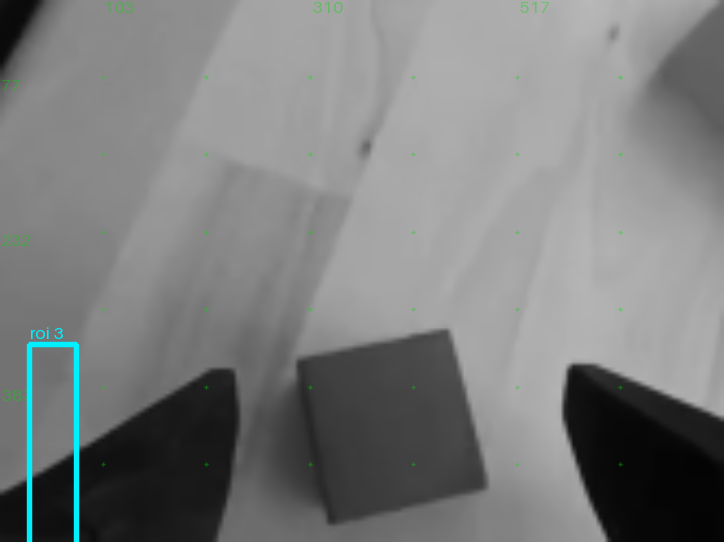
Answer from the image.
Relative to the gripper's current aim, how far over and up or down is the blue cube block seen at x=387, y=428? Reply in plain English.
Centering the claw on the blue cube block seen at x=387, y=428 means moving it 2 millimetres left and 4 millimetres down.

